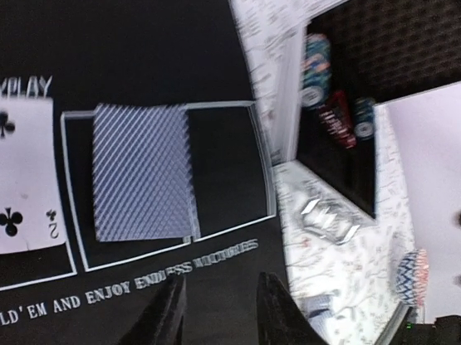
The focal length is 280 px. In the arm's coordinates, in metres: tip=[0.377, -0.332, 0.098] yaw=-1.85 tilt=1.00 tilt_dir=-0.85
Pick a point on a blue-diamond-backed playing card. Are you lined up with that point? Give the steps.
Blue-diamond-backed playing card: pixel (144, 197)
Going straight down, the gripper lands at: (131, 263)
Error right in the image ≈ 0.005 m
Error up in the image ≈ 0.042 m
Image right, in the arm's axes = (cos(yaw), sin(yaw)) = (cos(-1.85), sin(-1.85)) = (-0.276, -0.961)
Image up, in the arm's axes = (-sin(yaw), cos(yaw)) = (0.961, -0.276)
Move = error right · image right + error up · image up = 0.005 · (-0.276, -0.961) + 0.042 · (0.961, -0.276) = (0.039, -0.016) m
Target = tip + move = (0.377, -0.332) + (0.039, -0.016) = (0.416, -0.348) m
Distance to move = √(0.039² + (-0.016)²) = 0.042 m
Lined up (within 0.02 m)? 0.042 ≥ 0.02, so no
